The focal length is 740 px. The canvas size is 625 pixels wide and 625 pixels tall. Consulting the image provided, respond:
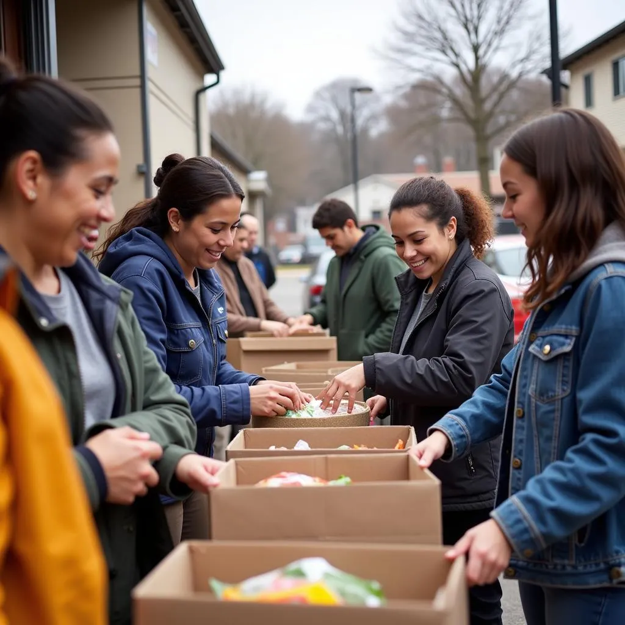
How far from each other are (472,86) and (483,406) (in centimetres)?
2708

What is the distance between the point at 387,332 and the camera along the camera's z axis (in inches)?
214

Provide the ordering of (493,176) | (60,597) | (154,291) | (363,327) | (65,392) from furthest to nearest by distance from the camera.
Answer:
(493,176), (363,327), (154,291), (65,392), (60,597)

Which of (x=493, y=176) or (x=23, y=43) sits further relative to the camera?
(x=493, y=176)

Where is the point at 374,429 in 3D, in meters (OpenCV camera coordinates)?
(0.21, 0.39, 2.46)

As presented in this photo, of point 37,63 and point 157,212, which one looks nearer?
point 157,212

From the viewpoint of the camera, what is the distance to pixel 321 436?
2488 mm

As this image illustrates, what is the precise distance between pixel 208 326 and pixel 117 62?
5.13 meters

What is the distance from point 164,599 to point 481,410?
129 centimetres

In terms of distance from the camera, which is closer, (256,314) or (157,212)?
(157,212)

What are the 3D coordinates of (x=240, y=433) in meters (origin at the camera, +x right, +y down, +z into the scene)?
(-0.23, 0.39, 2.39)

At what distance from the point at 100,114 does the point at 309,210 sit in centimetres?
7750

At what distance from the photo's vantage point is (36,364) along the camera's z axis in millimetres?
1352

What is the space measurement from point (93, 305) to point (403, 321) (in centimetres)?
167

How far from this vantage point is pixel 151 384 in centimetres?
206

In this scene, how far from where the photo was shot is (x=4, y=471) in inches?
50.6

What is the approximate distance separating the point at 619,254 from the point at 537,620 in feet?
3.54

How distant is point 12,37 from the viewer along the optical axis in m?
4.48

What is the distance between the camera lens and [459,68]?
27.7 metres

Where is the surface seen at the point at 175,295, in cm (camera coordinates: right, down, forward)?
(-51, -6, 273)

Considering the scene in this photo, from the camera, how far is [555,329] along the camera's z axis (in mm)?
1934

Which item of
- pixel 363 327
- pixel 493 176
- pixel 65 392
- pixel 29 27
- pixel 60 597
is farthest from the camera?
pixel 493 176

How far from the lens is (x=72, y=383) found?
5.55ft
